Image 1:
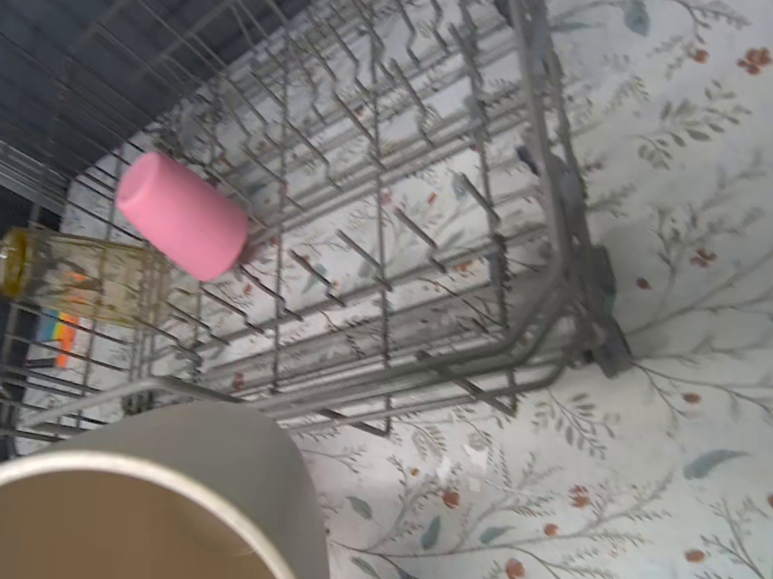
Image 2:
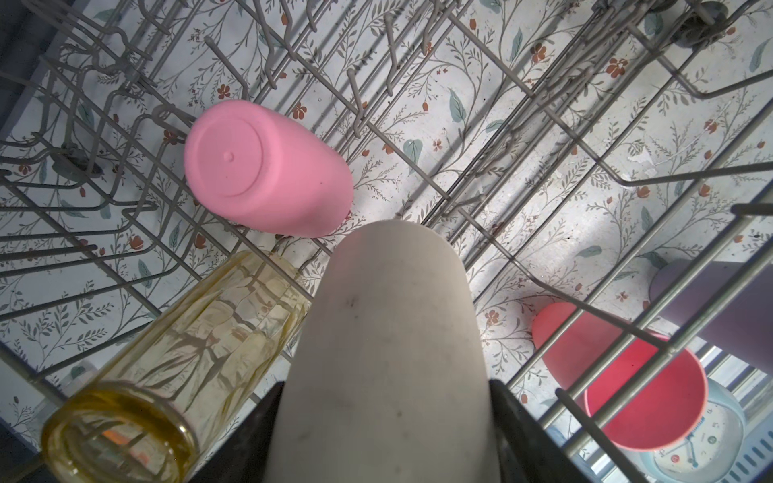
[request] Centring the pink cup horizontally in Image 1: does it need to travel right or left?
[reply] right
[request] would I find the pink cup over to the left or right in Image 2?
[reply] left
